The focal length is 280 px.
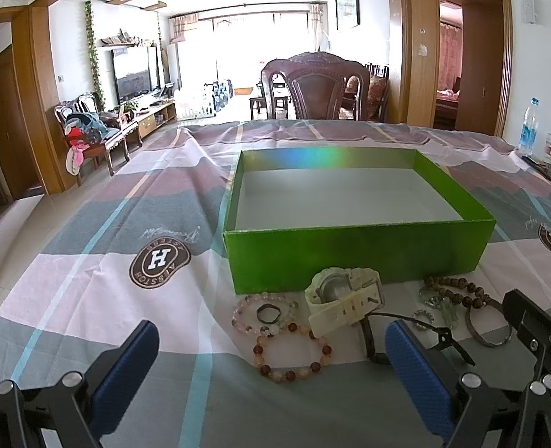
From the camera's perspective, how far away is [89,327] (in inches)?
8.61

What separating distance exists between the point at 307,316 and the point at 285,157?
23.8 cm

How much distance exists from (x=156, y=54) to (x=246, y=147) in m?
5.27

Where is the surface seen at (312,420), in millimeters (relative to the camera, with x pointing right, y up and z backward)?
(26, -135, -155)

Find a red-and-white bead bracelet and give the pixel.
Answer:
(293,356)

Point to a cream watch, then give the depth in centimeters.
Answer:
(345, 302), 18.3 centimeters

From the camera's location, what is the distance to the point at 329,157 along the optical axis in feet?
1.29

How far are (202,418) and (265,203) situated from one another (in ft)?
0.95

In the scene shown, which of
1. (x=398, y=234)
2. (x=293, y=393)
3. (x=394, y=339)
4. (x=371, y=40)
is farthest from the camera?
(x=371, y=40)

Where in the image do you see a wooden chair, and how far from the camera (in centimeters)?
(316, 88), 103.3 centimeters

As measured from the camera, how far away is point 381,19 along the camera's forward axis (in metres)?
2.18

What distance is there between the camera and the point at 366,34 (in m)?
2.75

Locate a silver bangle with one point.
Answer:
(489, 329)

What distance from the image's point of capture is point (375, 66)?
98.76 inches

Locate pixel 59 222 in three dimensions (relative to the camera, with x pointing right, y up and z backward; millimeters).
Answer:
(-1915, 47, -1918)

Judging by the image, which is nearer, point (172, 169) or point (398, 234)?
point (398, 234)

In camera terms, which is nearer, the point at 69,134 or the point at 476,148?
the point at 476,148

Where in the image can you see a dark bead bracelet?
(462, 291)

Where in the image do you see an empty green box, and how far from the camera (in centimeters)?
[361,246], 22.8 centimeters

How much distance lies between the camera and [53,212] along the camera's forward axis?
6.889 ft

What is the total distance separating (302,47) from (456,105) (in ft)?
10.43

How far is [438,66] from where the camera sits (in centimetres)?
176.5

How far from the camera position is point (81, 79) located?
100.01 inches
